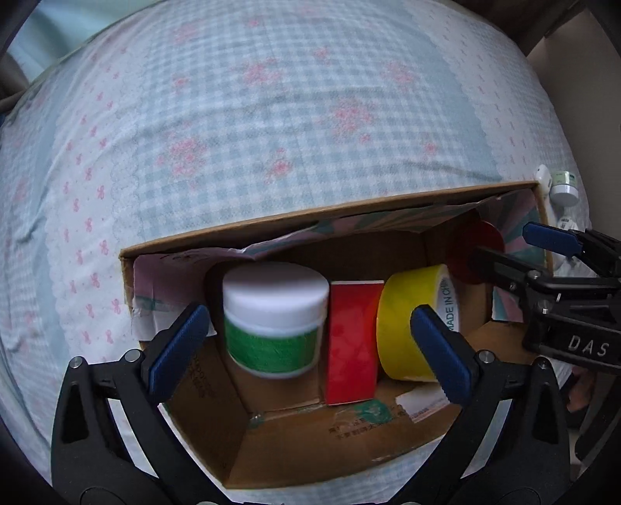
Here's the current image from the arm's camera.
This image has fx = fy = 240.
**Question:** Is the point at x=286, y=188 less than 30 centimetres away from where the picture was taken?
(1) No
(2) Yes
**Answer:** 2

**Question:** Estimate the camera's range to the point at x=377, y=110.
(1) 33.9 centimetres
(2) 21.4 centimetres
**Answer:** 2

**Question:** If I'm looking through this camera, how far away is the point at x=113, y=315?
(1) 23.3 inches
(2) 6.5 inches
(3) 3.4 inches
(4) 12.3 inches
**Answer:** 2

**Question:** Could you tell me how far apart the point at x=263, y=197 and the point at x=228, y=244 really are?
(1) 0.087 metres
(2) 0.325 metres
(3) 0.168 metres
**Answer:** 1

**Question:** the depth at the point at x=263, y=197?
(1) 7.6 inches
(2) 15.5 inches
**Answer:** 1

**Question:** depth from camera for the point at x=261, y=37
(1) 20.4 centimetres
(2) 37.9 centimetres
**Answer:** 1

